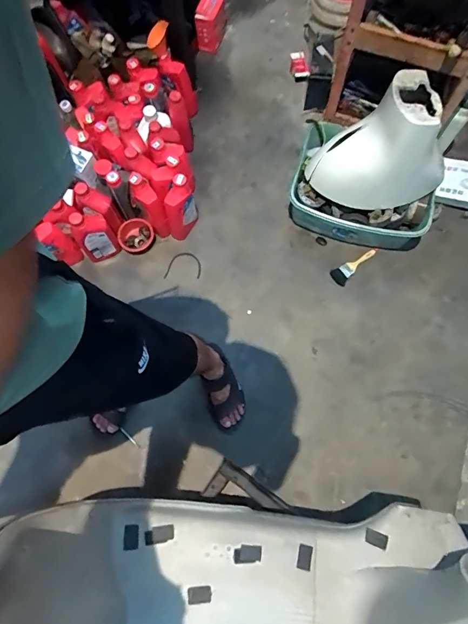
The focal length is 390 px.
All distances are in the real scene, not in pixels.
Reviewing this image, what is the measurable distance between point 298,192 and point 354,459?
842mm

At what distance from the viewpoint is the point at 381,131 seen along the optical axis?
39.84 inches

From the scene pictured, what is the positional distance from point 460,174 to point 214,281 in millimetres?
894

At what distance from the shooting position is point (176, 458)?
3.866 ft

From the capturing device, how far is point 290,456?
1.175 m

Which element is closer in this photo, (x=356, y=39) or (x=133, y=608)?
(x=133, y=608)

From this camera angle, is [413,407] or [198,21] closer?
[413,407]

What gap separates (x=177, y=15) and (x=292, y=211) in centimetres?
78.9

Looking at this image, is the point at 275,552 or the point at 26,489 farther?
the point at 26,489

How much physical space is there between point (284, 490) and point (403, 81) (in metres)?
1.154

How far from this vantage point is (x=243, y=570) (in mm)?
732

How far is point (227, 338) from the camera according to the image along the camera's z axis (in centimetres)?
126.0

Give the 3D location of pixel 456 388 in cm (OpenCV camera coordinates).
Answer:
(69.4, 23.8, 121.4)

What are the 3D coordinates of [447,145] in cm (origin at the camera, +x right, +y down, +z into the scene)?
(77.1, -59.9, 140.7)

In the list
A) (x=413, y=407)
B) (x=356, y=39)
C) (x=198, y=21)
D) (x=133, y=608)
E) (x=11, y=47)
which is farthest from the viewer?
(x=198, y=21)

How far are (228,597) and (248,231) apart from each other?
1.038 meters

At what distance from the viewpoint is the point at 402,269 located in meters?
1.328

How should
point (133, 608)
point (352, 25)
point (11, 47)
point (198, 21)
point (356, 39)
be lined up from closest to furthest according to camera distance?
1. point (11, 47)
2. point (133, 608)
3. point (352, 25)
4. point (356, 39)
5. point (198, 21)

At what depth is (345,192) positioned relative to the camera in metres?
1.294

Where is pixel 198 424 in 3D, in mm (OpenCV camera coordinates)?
(-109, 347, 1202)

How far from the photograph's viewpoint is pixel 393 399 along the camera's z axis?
3.910 feet

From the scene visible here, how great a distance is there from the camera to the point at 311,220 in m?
1.230

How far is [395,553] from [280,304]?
74.1 cm
